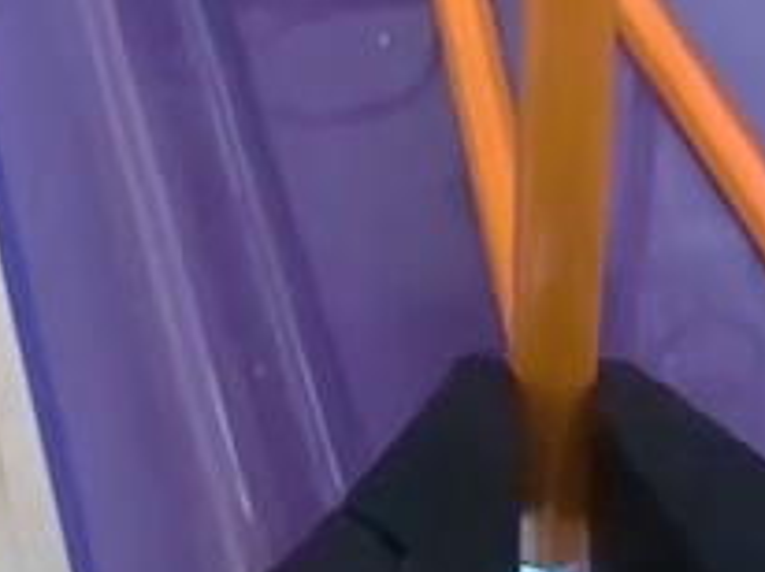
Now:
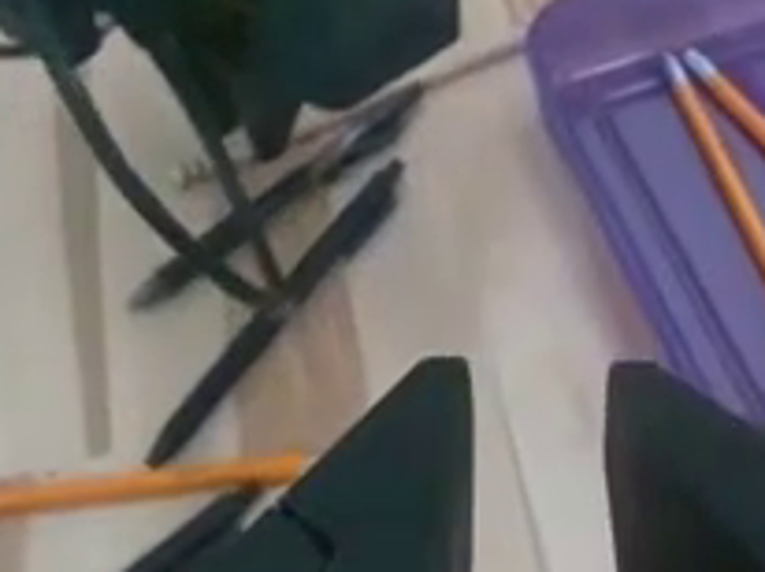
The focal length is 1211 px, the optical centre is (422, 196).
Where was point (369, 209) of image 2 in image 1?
out of view
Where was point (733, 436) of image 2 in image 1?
on the gripper
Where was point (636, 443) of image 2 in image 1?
on the gripper
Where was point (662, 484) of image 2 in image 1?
on the gripper
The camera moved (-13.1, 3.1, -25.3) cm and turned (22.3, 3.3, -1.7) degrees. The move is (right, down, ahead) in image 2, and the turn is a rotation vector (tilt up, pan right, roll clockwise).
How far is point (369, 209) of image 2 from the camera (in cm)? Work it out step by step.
Same point in image 1: out of view, so can't triangulate
Estimated depth ~ 45.2 cm
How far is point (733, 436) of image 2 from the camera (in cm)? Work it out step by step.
Same point in image 1: it moves with the camera, so can't triangulate
Estimated depth ~ 8.7 cm
